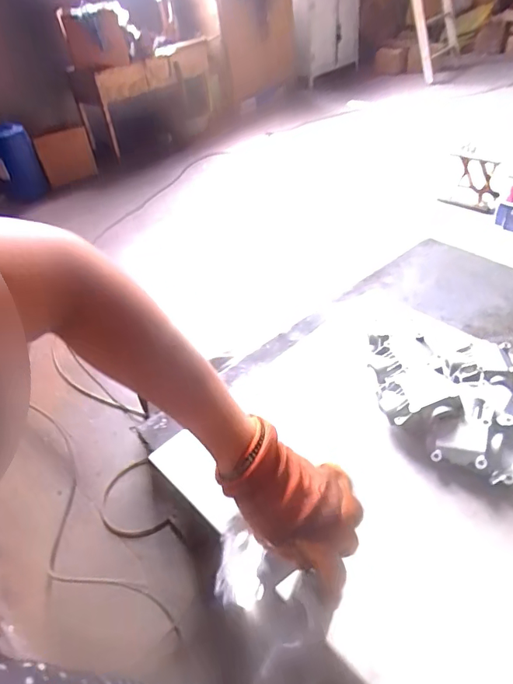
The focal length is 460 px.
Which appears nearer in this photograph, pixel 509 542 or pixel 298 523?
pixel 298 523

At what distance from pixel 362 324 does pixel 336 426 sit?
319mm

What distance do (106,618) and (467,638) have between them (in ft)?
2.840

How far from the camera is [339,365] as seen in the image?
1140 mm

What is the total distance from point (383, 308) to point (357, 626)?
75.9 centimetres

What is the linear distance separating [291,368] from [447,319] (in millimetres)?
499

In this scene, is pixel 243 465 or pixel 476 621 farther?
pixel 476 621

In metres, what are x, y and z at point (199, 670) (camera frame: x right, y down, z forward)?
(-0.130, 0.748, 1.051)

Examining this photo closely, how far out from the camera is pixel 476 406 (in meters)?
0.918

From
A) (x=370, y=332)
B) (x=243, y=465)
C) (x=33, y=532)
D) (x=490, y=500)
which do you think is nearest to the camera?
(x=243, y=465)

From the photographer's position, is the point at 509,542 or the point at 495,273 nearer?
the point at 509,542

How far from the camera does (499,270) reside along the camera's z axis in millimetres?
1452

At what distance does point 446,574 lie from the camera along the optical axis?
0.817 metres

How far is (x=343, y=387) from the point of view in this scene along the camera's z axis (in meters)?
1.096

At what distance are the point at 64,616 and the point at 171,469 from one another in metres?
0.572

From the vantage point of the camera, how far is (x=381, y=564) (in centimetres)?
85.8

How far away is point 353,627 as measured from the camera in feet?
2.613

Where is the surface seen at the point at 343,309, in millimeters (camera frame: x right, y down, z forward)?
(251, -93, 1335)

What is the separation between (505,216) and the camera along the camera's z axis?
2.501 metres

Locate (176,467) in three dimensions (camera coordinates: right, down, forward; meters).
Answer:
(-0.171, 0.267, 0.984)

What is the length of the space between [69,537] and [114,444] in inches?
12.85

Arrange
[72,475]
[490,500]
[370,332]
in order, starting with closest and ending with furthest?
1. [490,500]
2. [370,332]
3. [72,475]

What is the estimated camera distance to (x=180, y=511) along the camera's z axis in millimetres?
1323
